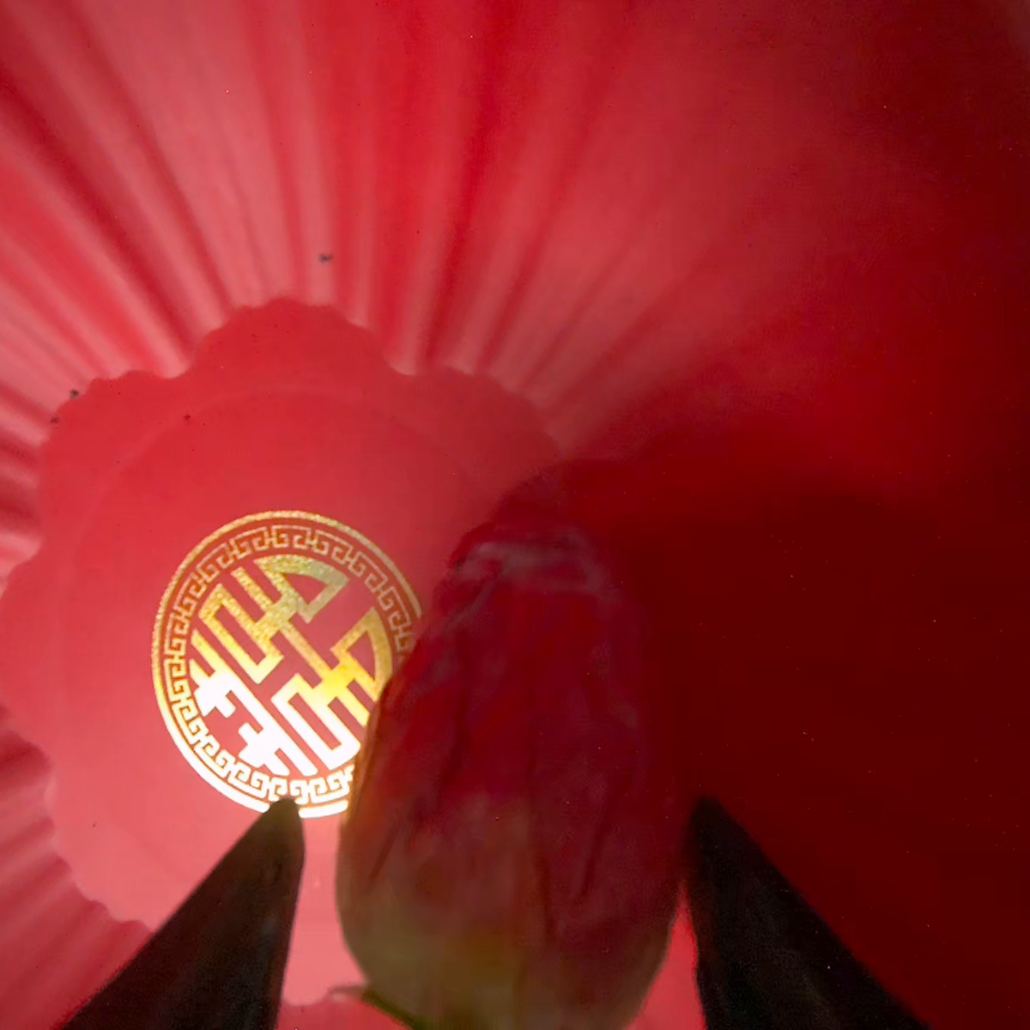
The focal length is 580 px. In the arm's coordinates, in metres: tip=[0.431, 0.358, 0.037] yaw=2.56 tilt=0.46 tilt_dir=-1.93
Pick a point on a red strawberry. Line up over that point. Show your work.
Red strawberry: at (505, 712)
Where the gripper would land: (490, 832)
Gap right in the image ~ 0.004 m
Gap up in the image ~ 0.024 m
Image right, in the arm's axes = (cos(yaw), sin(yaw)) = (cos(2.56), sin(2.56)) = (-0.836, 0.549)
Image up, in the arm's axes = (-sin(yaw), cos(yaw)) = (-0.549, -0.836)
Move = gap right * image right + gap up * image up = 0.004 * (-0.836, 0.549) + 0.024 * (-0.549, -0.836) = (-0.017, -0.018) m
Target = tip + move = (0.431, 0.358) + (-0.017, -0.018) = (0.414, 0.340) m
Distance to move = sqrt((-0.017)**2 + (-0.018)**2) = 0.025 m
Lined up before moving (within 0.02 m)? 0.025 >= 0.02, so no
